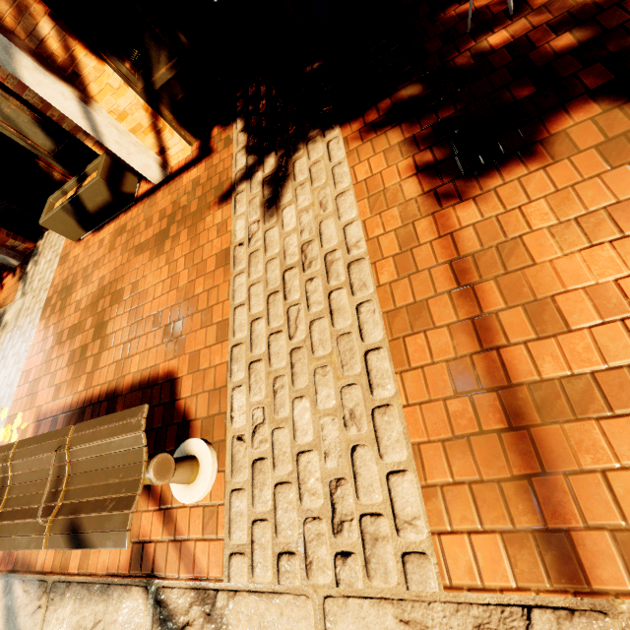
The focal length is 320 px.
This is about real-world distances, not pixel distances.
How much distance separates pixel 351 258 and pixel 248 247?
1.09 meters

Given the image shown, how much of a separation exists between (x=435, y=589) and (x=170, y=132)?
5.01m

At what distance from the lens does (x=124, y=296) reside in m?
3.73

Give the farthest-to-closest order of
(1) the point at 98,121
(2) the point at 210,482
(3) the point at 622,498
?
(1) the point at 98,121, (2) the point at 210,482, (3) the point at 622,498

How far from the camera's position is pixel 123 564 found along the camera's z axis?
2326mm

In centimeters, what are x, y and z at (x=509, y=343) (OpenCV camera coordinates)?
(101, 15, 163)

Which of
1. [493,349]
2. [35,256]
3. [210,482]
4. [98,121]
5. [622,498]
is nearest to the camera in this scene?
[622,498]

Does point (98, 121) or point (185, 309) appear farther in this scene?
point (98, 121)

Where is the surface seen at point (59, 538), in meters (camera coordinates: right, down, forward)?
(-1.52, 1.33, 1.87)

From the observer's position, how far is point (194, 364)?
272 centimetres

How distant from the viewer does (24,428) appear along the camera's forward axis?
3.79m

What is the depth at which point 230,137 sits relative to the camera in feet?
12.7

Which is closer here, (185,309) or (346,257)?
(346,257)

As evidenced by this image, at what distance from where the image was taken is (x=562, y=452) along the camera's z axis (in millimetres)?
1376

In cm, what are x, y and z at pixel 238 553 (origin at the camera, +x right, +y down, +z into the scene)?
(-46, 144, 190)

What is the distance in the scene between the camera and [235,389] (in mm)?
2367

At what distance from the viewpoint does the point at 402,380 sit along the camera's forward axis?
5.98 feet

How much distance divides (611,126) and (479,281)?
1.12 meters

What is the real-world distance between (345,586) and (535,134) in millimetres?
2792

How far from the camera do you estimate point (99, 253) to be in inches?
178

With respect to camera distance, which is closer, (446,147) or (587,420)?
(587,420)

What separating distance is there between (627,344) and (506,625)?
1283mm

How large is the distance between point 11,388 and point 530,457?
19.3ft
